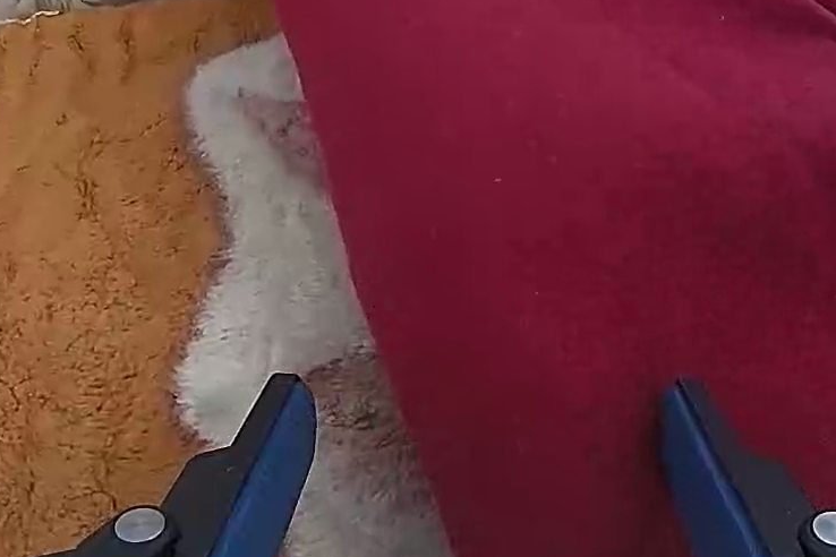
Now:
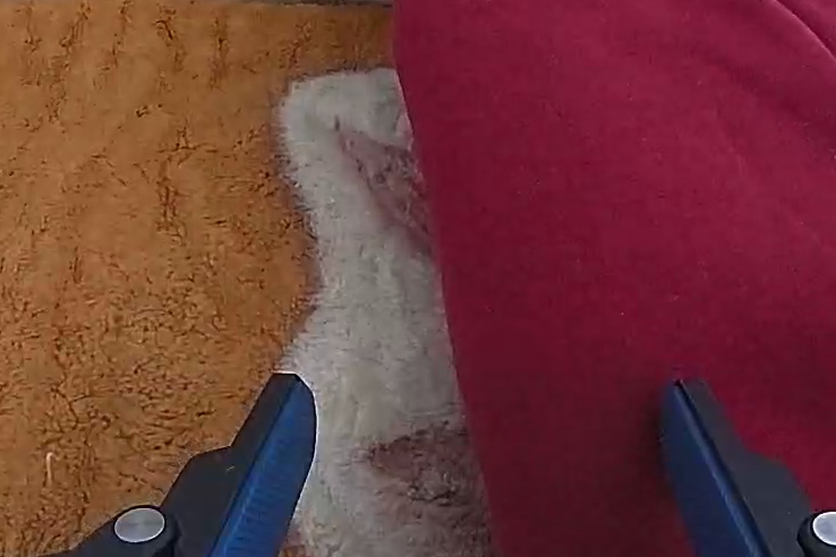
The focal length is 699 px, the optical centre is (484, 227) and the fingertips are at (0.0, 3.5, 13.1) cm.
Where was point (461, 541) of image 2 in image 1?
[385, 462]
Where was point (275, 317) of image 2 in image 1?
[190, 276]
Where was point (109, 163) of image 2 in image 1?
[33, 171]
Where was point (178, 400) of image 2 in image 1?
[106, 368]
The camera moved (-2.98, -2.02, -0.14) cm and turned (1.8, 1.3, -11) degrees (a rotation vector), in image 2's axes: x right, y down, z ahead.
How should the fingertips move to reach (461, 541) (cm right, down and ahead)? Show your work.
Match in image 1: (385, 462)
Lens distortion: large, but it mostly cancels out here
Without the rotation = (385, 462) rotated by (-1.8, -1.3, 11) degrees = (322, 462)
Shift in x = 322 - 461 = -139 px
Pixels from centre = 322 - 484 = -162 px
Depth = (focal length × move right - pixels from centre × move ahead) / shift = (699 × (-2.98) - (-162) × (-0.14)) / (-139) = (-2083.02 - 22.68) / (-139) = -2105.7 / (-139) = 15.1 cm
Right of the camera ≈ -0.5 cm
Down from the camera ≈ 7.3 cm
From the fingertips = (right, down, depth) - fingertips = (-0.5, 7.3, 15.1) - (0.0, 3.5, 13.1) = (-0.5, 3.8, 2.0) cm
Between the fingers? no
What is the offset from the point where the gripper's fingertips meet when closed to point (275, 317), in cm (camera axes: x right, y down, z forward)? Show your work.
Match in image 1: (190, 276)
Lens distortion: too large to triangulate
Depth ≈ 17.3 cm
Right of the camera ≈ -5.4 cm
Down from the camera ≈ 2.3 cm
From the fingertips = (right, down, depth) - fingertips = (-5.4, 2.3, 17.3) - (0.0, 3.5, 13.1) = (-5.4, -1.2, 4.2) cm
Between the fingers? no
